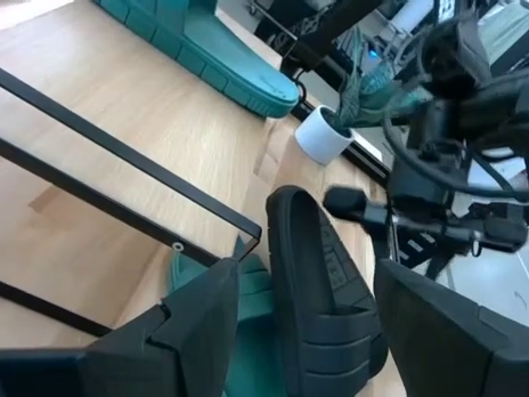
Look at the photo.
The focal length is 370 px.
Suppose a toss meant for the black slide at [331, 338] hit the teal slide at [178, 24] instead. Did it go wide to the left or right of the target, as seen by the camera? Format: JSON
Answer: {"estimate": "left"}
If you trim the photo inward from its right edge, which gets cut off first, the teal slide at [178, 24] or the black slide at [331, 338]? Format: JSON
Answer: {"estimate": "the black slide"}
